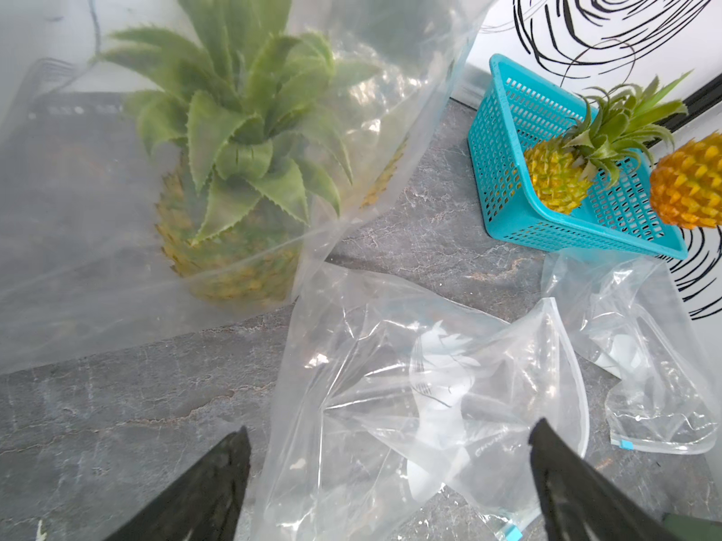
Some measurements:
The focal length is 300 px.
**Question:** Give the 3D distance separating the spot at pixel [687, 376] and the spot at pixel [605, 507].
a) 471 millimetres
b) 708 millimetres
**Answer:** a

**Question:** Give the 3D distance separating the spot at pixel [116, 348] and the spot at pixel [460, 268].
a) 346 millimetres
b) 59 millimetres
c) 192 millimetres
d) 106 millimetres
**Answer:** a

**Question:** Give the 3D distance separating the spot at pixel [578, 86] and the spot at pixel [615, 368].
a) 965 millimetres
b) 476 millimetres
**Answer:** b

**Question:** From where this photo was taken, how far away is the spot at pixel [116, 348]?
a) 233 millimetres
b) 123 millimetres
**Answer:** a

